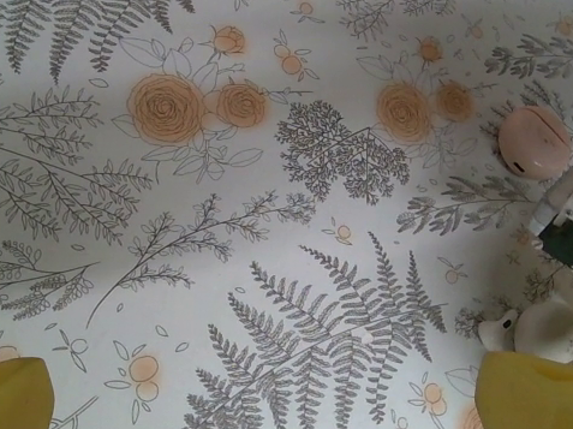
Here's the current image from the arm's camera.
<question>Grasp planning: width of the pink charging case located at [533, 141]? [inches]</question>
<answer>I'd estimate 1.9 in.</answer>
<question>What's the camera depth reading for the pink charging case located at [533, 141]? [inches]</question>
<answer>About 11.5 in.</answer>
